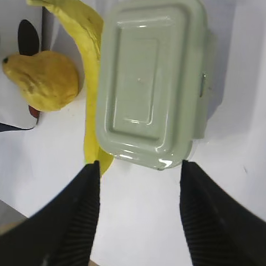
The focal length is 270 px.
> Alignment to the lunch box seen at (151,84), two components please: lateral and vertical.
right 13 mm, up 10 mm
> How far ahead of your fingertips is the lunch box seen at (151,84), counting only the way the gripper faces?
116 mm
